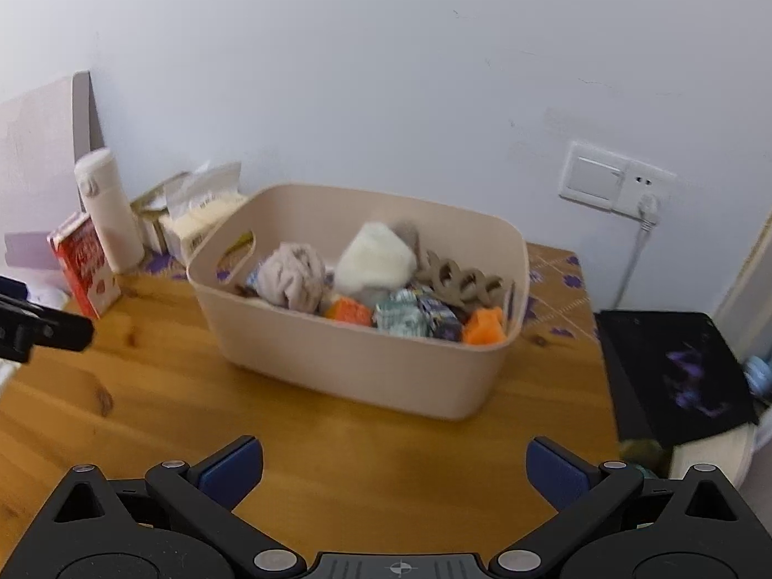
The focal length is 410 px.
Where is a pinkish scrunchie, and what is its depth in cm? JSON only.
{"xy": [292, 277], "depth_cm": 36.5}
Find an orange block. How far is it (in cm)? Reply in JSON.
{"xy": [350, 311], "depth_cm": 38.6}
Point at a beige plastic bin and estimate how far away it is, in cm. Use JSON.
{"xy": [348, 366], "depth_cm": 33.5}
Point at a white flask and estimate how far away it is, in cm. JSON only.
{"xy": [107, 205], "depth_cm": 42.8}
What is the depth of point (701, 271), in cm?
57.9
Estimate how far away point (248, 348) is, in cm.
36.3
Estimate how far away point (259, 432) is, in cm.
36.5
